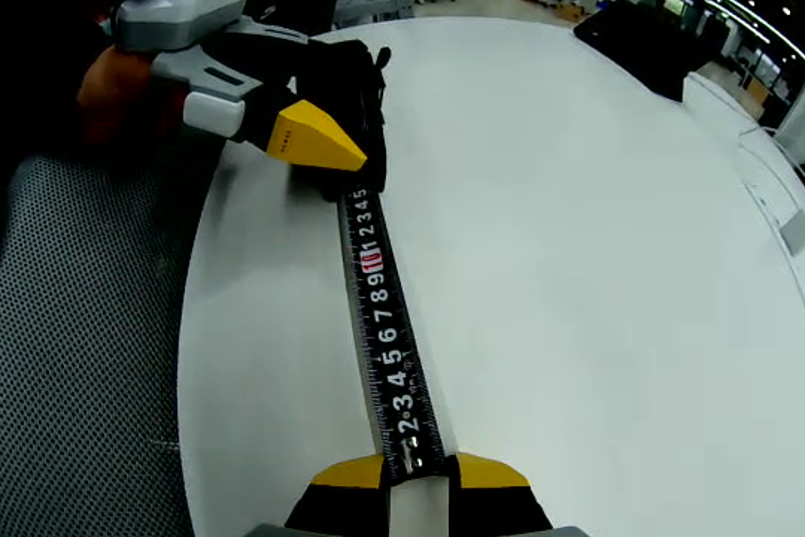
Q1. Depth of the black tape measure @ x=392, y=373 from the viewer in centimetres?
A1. About 12.1 cm.

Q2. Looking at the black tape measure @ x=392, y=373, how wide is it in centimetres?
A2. About 2.4 cm.

